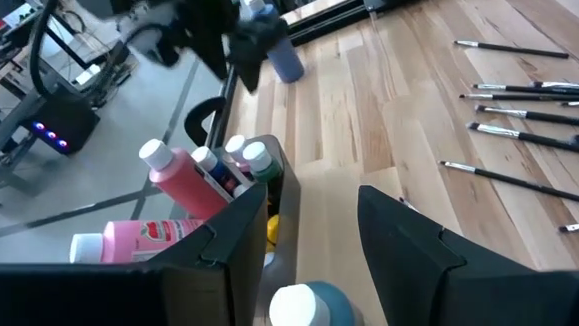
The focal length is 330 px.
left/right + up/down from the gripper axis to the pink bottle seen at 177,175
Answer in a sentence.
In the gripper's frame, pointing the fingers straight at the pink bottle seen at 177,175 calls for a shift of 125mm to the left and 88mm down.
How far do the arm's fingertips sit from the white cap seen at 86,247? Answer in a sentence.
The separation between the fingertips and the white cap seen at 86,247 measures 268mm.
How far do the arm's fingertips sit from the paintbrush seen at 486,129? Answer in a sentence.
The separation between the fingertips and the paintbrush seen at 486,129 measures 340mm.
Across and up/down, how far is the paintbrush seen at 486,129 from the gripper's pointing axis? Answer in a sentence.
In the gripper frame, pointing the fingers straight at the paintbrush seen at 486,129 calls for a shift of 218mm to the right and 49mm down.
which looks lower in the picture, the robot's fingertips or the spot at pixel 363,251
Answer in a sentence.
In the picture, the spot at pixel 363,251 appears lower than the robot's fingertips.
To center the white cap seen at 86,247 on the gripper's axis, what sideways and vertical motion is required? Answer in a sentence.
In the end effector's frame, pointing the fingers straight at the white cap seen at 86,247 calls for a shift of 188mm to the left and 126mm down.
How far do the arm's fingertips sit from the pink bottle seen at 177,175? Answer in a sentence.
The separation between the fingertips and the pink bottle seen at 177,175 measures 264mm.
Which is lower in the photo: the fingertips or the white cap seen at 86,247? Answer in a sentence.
In the photo, the white cap seen at 86,247 appears lower than the fingertips.
